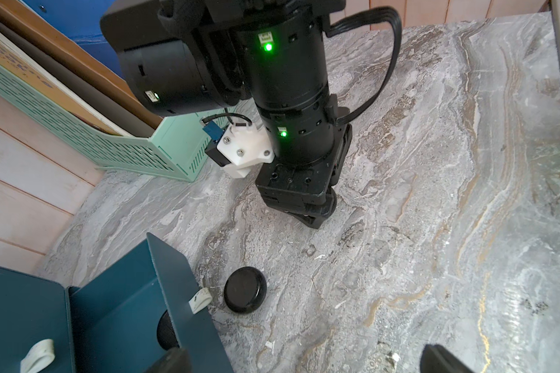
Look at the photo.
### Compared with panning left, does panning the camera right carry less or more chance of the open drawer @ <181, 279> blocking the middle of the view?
Less.

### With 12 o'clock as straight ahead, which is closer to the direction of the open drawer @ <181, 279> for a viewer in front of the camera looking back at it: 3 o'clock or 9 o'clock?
3 o'clock.

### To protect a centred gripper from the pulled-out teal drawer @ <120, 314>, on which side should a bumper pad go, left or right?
Left.

